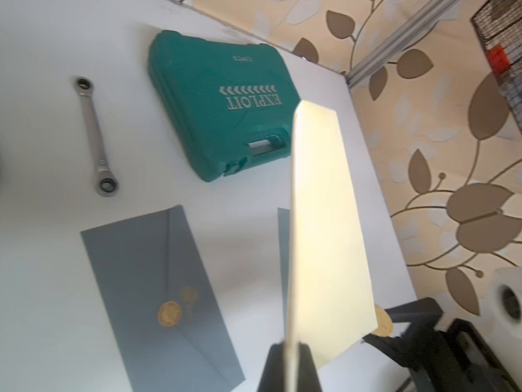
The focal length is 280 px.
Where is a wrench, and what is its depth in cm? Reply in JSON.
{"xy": [106, 184], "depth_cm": 31.2}
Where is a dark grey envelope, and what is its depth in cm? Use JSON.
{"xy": [182, 367], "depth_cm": 30.3}
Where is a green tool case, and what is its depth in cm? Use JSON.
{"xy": [226, 91], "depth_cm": 40.1}
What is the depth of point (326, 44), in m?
0.700
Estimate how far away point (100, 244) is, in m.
0.290
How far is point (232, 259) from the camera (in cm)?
38.2
